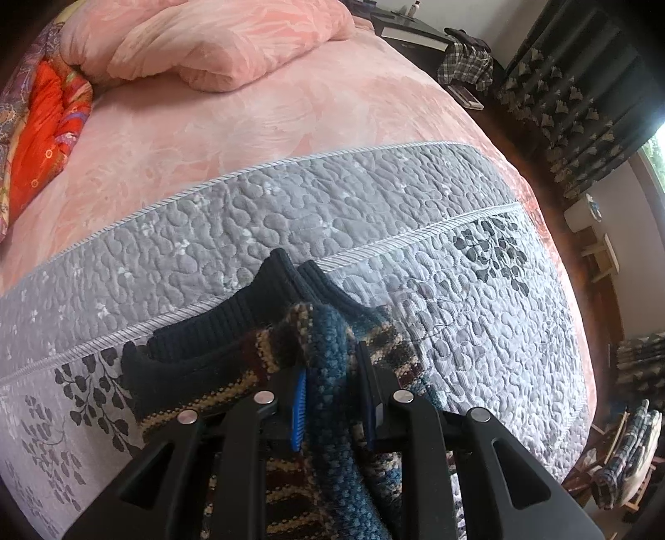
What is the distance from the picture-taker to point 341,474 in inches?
3.00

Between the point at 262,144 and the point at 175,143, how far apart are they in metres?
0.14

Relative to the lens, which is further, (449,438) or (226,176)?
(226,176)

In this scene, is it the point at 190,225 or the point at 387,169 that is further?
the point at 387,169

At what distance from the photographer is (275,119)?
13.26 inches

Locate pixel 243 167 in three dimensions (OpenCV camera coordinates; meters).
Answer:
(-0.117, -0.153, 0.299)

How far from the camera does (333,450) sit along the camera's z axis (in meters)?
0.08

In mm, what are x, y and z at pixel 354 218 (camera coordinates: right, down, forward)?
(28, -77, 301)

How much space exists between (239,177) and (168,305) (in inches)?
7.05

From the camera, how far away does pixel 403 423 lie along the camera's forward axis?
0.07 meters

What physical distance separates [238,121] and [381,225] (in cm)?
28.1

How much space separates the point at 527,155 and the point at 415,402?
216.3 cm

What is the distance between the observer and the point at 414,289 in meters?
0.29

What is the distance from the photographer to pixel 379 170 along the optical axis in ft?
1.10

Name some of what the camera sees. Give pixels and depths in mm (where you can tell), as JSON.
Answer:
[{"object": "pink blanket", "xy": [249, 124], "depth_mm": 325}, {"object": "grey quilted bedspread", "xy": [374, 216], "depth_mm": 307}, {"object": "red patterned quilt", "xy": [45, 124]}, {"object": "folded pink duvet", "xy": [216, 42]}]

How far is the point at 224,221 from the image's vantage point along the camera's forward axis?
10.76 inches

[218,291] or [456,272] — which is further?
[456,272]

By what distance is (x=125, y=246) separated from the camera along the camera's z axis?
0.24m
